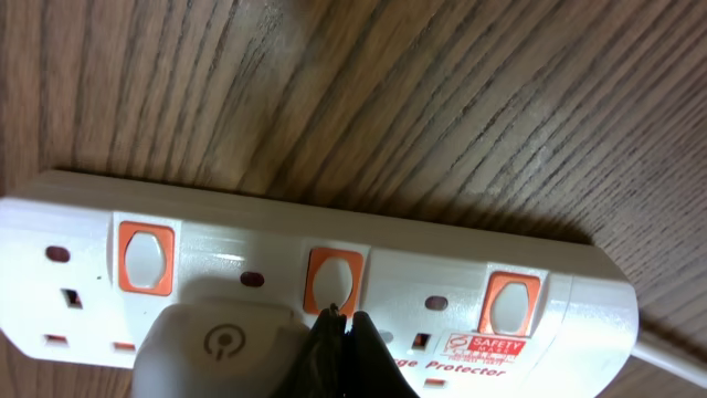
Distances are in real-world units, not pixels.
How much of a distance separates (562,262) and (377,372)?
0.264ft

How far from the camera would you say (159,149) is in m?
0.110

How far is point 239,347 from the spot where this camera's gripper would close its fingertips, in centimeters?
2.8

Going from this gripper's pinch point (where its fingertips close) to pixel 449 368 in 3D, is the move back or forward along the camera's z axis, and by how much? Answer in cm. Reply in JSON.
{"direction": "forward", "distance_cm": 2.3}

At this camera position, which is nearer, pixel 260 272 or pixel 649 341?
pixel 260 272

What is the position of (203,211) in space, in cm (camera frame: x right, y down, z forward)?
(-4.2, 0.4, 10.3)

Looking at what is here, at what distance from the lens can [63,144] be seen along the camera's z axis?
11.0cm

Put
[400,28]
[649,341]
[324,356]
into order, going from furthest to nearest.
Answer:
[649,341], [400,28], [324,356]

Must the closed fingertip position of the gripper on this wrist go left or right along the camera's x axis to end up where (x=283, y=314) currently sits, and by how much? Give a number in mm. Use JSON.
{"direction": "left", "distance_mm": 18}

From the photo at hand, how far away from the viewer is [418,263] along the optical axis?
10.3cm

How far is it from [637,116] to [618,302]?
5.6cm

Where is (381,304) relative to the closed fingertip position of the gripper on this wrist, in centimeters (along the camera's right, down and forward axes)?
(1.0, -0.3, 1.2)

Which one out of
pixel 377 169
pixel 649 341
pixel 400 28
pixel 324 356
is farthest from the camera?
pixel 649 341

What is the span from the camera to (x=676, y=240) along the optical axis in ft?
0.406

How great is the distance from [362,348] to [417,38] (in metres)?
0.075

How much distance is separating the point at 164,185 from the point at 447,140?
0.089m

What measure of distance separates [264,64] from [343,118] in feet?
0.085

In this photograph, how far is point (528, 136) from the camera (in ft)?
0.345

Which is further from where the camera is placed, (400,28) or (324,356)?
(400,28)

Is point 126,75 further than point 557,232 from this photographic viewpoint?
No

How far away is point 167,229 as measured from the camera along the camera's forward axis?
9.9 cm

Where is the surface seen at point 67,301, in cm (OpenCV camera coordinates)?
(-8.5, 3.1, 10.7)

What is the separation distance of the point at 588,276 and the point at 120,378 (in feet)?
0.681

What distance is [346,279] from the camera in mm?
104

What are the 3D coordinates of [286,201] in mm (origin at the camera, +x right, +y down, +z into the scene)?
(-21, 1, 118)

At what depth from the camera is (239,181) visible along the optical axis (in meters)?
0.115

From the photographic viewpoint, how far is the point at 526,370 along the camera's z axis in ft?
0.390
